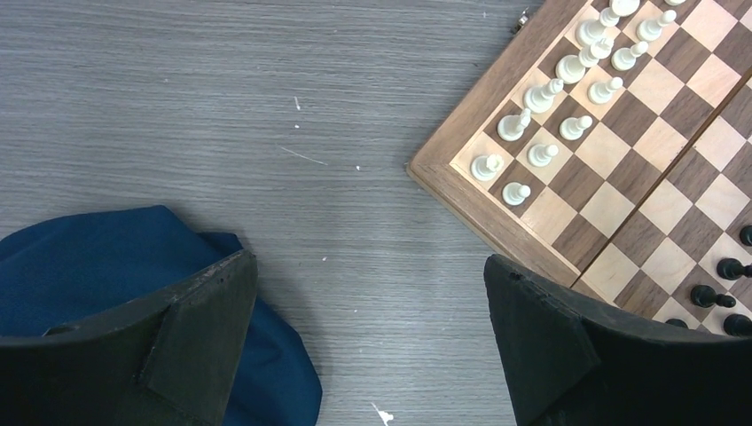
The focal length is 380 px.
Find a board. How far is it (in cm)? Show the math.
Location: (552, 232)
Edge pixels: (518, 35), (672, 166)
Apparent span = sqrt((672 - 518)^2 + (166 - 35)^2) = 202 px
Real span: about 14.5 cm
Depth = focal length * real span / apparent span = 380 * 14.5 / 202 = 27.3 cm
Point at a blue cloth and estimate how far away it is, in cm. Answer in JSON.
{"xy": [84, 262], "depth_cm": 22.4}
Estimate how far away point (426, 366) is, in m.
0.289
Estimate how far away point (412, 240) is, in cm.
29.1
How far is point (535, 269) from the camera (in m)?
0.267
